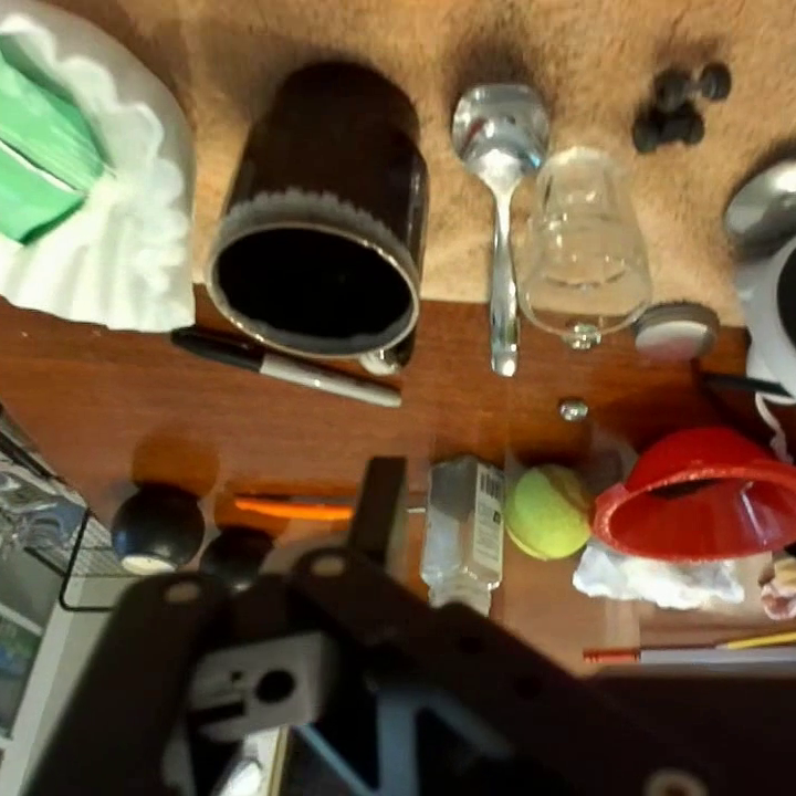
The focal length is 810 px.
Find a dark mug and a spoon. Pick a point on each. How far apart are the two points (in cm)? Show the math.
Dark mug: at (316, 252), depth ≈ 30.2 cm
Spoon: at (794, 191), depth ≈ 33.1 cm
Offset in the image plane ≈ 19.2 cm
Depth offset = 33.1 − 30.2 = 2.9 cm
Straight-line distance = √(offset in the image plane² + depth offset²) = √(19.2² + 2.9²) = 19.4 cm
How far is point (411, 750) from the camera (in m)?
0.099
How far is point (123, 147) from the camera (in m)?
0.322
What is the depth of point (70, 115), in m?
0.303
